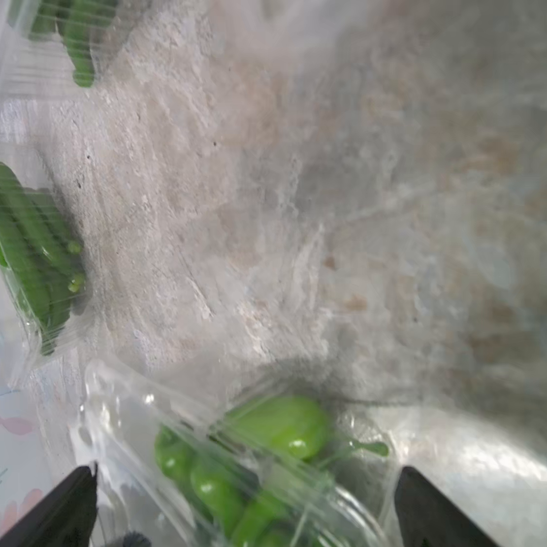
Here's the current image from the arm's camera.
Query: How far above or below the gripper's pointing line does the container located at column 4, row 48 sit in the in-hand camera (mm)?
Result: up: 113
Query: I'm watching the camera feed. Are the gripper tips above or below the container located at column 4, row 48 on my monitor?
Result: Below
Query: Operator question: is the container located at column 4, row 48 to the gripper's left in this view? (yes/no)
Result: Yes
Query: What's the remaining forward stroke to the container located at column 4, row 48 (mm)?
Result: 108
